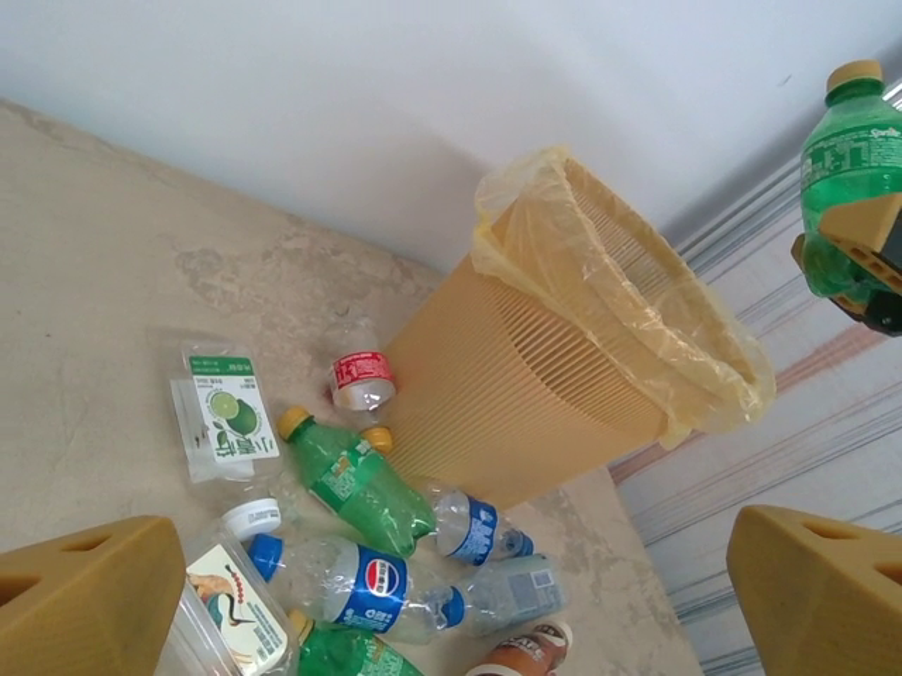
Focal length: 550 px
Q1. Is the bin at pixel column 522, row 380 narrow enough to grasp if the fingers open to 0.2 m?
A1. nope

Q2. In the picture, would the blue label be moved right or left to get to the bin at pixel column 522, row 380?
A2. right

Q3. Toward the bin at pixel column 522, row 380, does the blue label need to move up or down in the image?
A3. up

